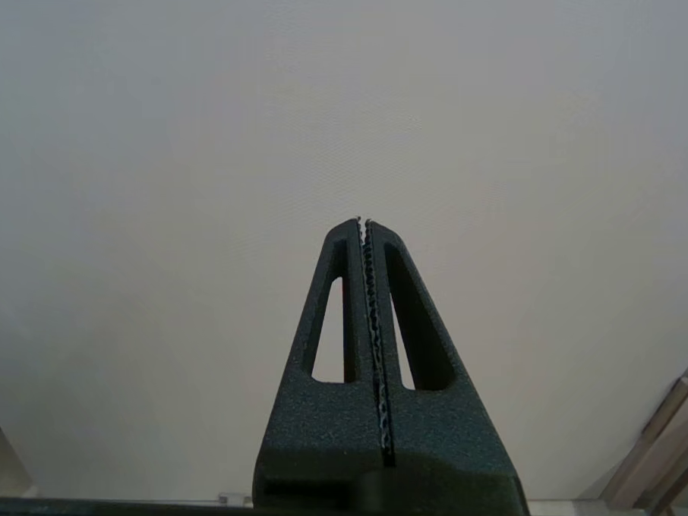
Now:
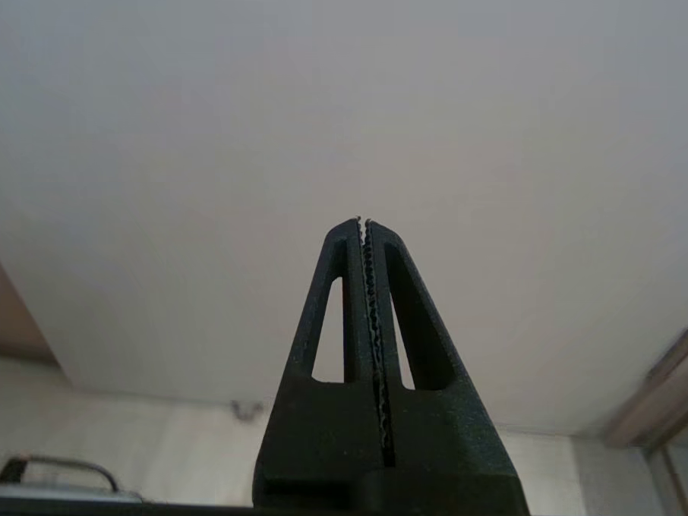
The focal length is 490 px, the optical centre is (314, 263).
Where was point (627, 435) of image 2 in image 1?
[630, 496]
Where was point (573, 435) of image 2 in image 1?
[576, 499]
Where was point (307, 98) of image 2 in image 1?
[297, 165]
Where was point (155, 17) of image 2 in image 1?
[157, 95]
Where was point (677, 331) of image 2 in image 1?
[666, 383]
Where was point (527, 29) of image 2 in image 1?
[496, 102]
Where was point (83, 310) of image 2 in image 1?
[76, 375]
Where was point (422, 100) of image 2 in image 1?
[405, 166]
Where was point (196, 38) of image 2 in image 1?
[195, 113]
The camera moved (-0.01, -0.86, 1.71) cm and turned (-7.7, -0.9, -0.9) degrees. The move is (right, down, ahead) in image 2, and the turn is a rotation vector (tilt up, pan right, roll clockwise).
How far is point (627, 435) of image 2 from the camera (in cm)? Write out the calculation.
Match in image 1: (630, 496)
Lens distortion: small
With the camera's turn undone = (630, 496) rotated by (7.7, 0.9, 0.9) degrees = (621, 426)
Shift in y = 426 - 435 = -9 px, too small to triangulate
Estimated depth ~ 82.2 cm
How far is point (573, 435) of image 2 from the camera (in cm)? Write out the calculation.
Match in image 1: (576, 499)
Lens distortion: small
With the camera's turn undone = (576, 499) rotated by (7.7, 0.9, 0.9) degrees = (569, 428)
Shift in y = 428 - 435 = -7 px, too small to triangulate
Estimated depth ~ 85.9 cm
